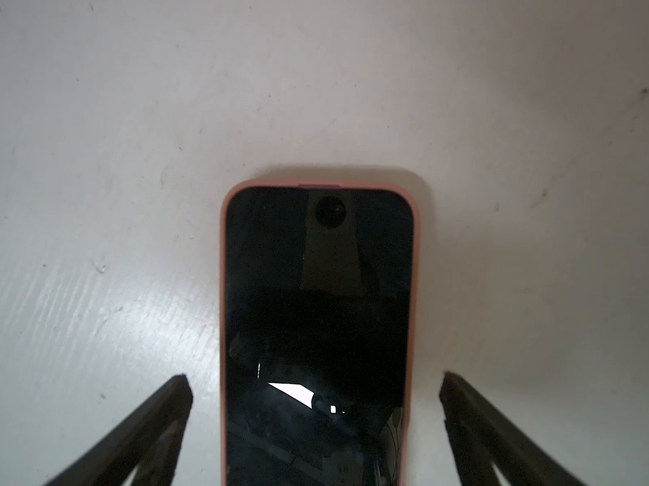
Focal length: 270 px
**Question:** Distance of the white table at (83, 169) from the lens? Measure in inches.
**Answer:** around 4.1 inches

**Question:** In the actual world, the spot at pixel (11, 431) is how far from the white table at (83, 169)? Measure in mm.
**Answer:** around 113 millimeters

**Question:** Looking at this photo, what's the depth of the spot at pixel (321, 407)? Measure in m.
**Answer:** around 0.114 meters

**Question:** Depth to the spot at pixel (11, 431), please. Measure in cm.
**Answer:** around 11.4 centimeters

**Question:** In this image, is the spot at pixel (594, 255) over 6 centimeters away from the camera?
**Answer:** yes

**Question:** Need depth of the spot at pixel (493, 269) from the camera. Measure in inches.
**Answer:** around 4.6 inches

